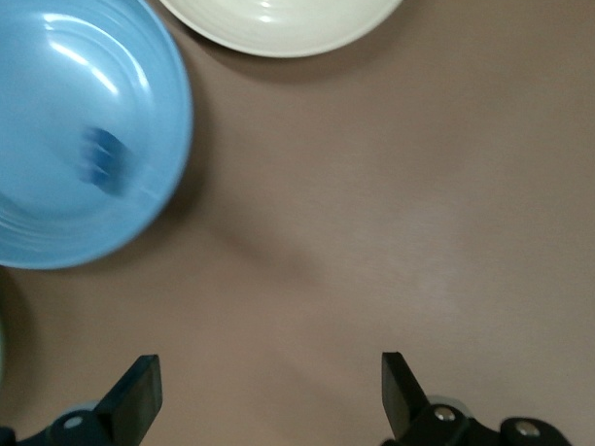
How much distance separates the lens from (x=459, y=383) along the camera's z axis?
0.29 metres

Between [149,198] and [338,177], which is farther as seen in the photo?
[338,177]

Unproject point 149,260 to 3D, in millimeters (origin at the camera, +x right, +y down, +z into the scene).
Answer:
(-107, 27, 271)

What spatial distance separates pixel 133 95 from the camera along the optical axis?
0.26m

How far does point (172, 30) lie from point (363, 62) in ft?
0.44

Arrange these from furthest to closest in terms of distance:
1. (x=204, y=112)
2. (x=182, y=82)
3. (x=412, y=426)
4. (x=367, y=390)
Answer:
1. (x=367, y=390)
2. (x=204, y=112)
3. (x=182, y=82)
4. (x=412, y=426)

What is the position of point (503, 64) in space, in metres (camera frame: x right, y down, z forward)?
(0.150, -0.116, 0.272)

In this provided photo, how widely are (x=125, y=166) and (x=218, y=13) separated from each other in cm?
12.2

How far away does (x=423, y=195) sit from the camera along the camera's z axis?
27.8cm

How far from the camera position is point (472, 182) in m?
0.28

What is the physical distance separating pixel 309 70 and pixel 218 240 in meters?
0.14

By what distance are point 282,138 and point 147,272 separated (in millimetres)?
137

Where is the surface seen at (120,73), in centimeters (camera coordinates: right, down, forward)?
(-12.0, -10.2, 25.3)

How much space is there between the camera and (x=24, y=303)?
0.27m

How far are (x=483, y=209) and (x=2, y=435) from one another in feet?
0.96

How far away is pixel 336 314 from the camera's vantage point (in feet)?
0.93

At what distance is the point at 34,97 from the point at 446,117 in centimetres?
28.8

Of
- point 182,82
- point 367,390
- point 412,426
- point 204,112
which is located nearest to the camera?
point 412,426

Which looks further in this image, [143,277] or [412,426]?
[143,277]

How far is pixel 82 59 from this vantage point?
251 millimetres

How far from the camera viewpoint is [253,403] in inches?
11.19

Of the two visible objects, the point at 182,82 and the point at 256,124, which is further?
the point at 256,124

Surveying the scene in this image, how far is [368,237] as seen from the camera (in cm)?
27.8
